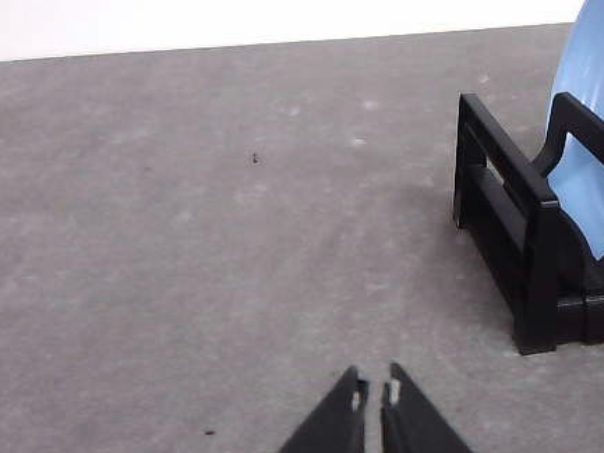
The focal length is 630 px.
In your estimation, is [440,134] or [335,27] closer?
[440,134]

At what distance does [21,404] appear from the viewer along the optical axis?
0.945 ft

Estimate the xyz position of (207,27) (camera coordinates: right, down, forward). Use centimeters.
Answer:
(-10.0, -21.3, 69.6)

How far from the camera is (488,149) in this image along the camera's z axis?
0.298 meters

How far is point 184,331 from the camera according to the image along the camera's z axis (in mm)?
316

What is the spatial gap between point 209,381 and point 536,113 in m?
0.347

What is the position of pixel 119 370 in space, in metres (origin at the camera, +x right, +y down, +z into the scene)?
(-0.082, 0.065, 0.299)

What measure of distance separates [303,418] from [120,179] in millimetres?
259

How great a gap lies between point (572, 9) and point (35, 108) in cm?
55.9

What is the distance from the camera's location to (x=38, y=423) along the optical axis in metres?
0.278

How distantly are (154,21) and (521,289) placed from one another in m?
0.550

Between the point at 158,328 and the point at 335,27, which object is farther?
the point at 335,27

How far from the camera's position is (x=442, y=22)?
27.27 inches

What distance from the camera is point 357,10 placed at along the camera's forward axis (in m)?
0.686

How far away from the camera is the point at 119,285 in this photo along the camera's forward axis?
1.161ft

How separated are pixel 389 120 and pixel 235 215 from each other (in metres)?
0.172

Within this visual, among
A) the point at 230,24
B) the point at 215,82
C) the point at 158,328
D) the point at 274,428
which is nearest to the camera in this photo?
the point at 274,428

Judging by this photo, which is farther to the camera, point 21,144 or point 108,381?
point 21,144

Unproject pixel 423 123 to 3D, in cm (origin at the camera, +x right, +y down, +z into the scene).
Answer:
(9.6, -8.2, 49.6)

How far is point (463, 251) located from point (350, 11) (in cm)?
42.2

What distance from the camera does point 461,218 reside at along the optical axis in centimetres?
36.4

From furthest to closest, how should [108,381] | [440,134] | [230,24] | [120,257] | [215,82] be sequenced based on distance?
[230,24] → [215,82] → [440,134] → [120,257] → [108,381]

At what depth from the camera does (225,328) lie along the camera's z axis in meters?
0.315
